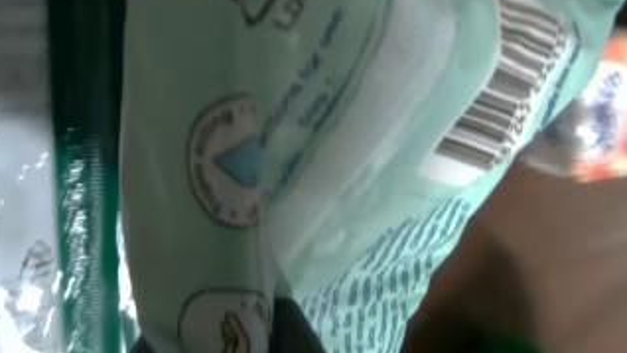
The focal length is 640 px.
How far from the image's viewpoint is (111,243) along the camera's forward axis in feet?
0.571

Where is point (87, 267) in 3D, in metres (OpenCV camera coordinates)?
(-0.062, 0.025, 0.172)

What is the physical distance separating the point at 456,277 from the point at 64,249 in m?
0.153

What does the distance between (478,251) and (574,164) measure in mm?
50

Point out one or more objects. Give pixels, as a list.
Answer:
- barcode (505, 91)
- packet (308, 91)

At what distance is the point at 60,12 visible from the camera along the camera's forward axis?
0.149 m

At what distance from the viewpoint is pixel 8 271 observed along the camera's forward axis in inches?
6.38

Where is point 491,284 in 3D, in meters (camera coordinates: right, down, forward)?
(0.069, 0.042, 0.272)

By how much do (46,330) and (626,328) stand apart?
0.854 ft

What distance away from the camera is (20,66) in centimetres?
14.8

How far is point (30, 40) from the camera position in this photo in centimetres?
14.8

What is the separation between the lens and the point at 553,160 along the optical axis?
24.2 cm

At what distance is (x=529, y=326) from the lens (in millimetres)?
289

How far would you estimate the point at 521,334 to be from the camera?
288 millimetres
